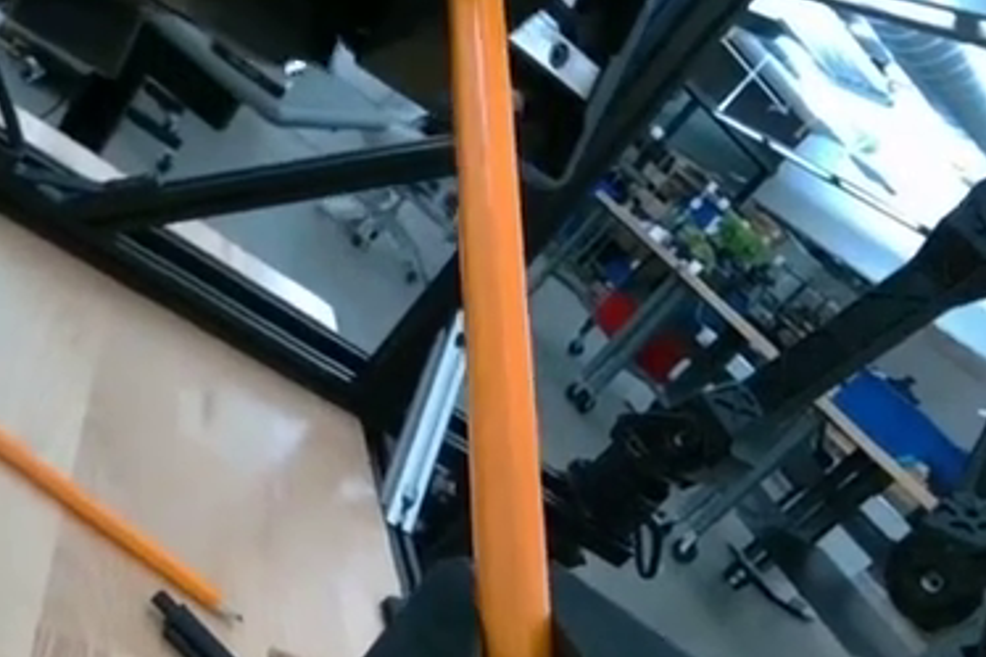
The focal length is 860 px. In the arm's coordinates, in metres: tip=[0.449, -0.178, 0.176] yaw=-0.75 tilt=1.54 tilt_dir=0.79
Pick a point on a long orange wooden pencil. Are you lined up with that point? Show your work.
Long orange wooden pencil: pixel (475, 270)
Where the gripper would land if lowered vertically: below the picture
Offset right in the picture ≈ -0.027 m
Offset up in the picture ≈ 0.009 m
Picture right, in the arm's axes = (cos(yaw), sin(yaw)) = (cos(-0.75), sin(-0.75)) = (0.732, -0.682)
Picture up, in the arm's axes = (-sin(yaw), cos(yaw)) = (0.682, 0.732)
Move = offset right × picture right + offset up × picture up = -0.027 × (0.732, -0.682) + 0.009 × (0.682, 0.732) = (-0.014, 0.025) m
Goal = tip + move = (0.449, -0.178) + (-0.014, 0.025) = (0.435, -0.153) m
Length of the move = √((-0.014)² + 0.025²) = 0.029 m
Lined up (within 0.02 m)? 0.029 ≥ 0.02, so no
